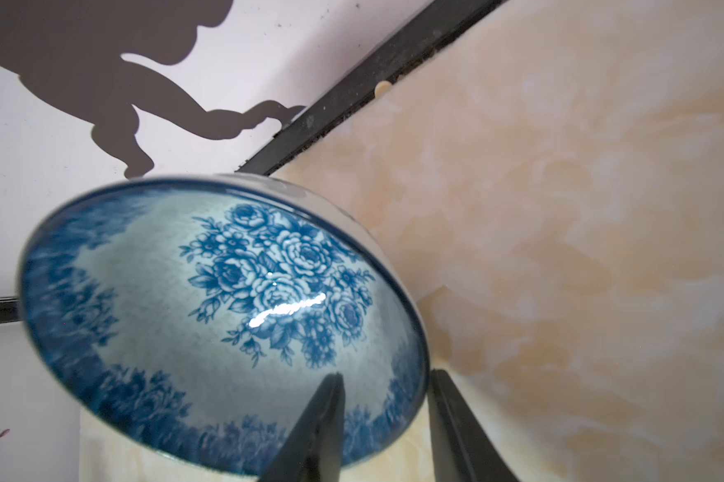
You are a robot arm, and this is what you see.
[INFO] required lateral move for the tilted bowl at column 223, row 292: Left
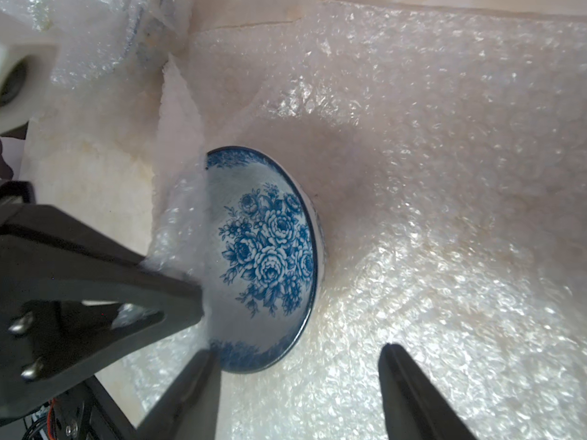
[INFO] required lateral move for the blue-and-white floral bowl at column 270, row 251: Left
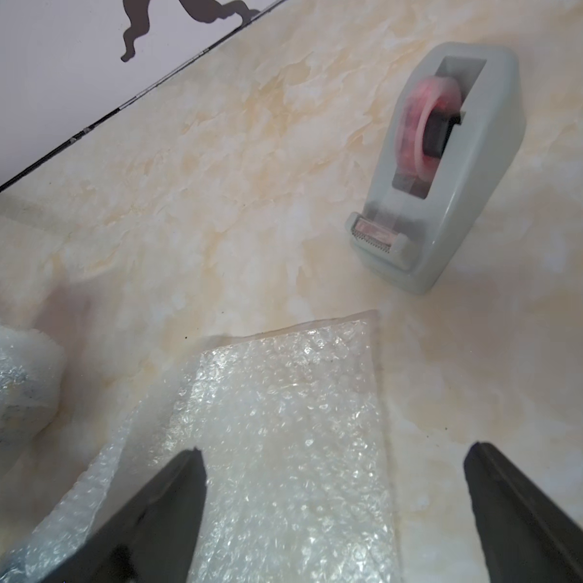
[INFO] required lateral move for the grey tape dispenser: Right
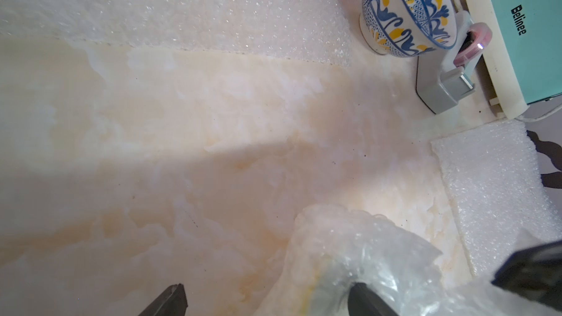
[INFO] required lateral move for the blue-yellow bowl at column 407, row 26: Right
